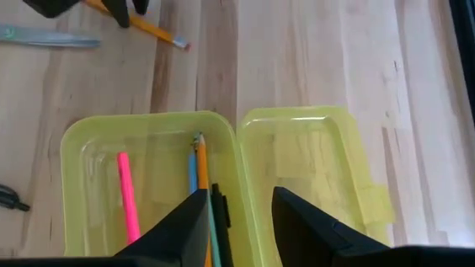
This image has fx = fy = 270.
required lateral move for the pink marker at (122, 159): left
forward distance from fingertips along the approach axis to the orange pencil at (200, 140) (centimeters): 15.3
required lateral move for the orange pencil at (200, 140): left
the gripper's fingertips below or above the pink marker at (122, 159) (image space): below
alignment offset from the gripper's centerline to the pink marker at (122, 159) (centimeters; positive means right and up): [-9.0, -3.5]
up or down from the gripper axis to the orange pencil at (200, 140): down
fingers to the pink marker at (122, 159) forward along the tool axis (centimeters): 12.5
